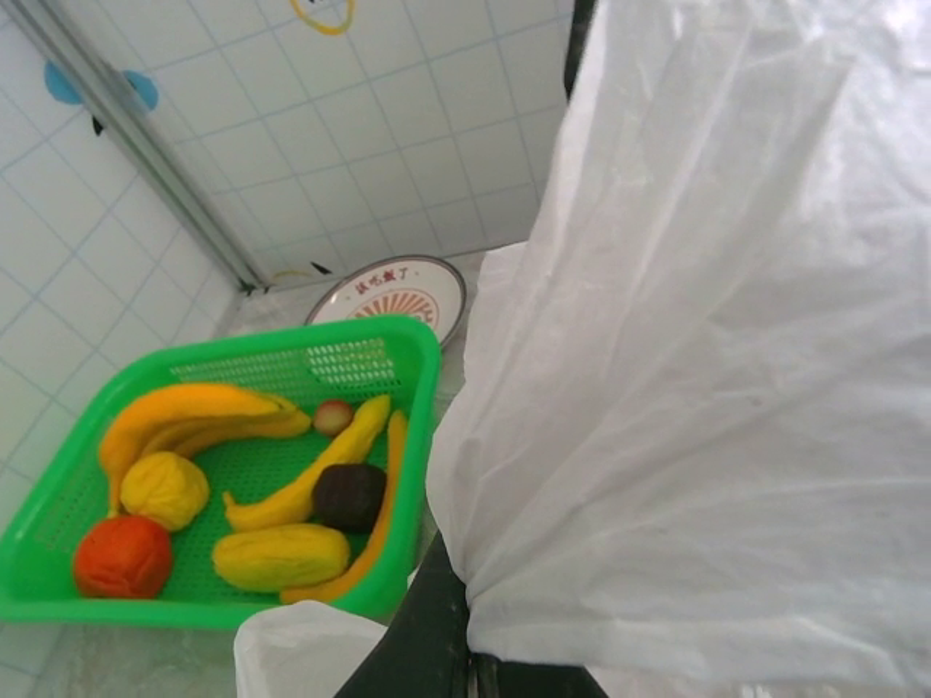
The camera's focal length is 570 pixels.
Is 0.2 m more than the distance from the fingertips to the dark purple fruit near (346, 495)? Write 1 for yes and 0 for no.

0

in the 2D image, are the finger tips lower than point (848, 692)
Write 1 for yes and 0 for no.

0

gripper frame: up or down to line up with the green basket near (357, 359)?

down

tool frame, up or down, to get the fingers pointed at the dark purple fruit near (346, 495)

down

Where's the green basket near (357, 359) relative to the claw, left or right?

left

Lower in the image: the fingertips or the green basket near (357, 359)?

the fingertips

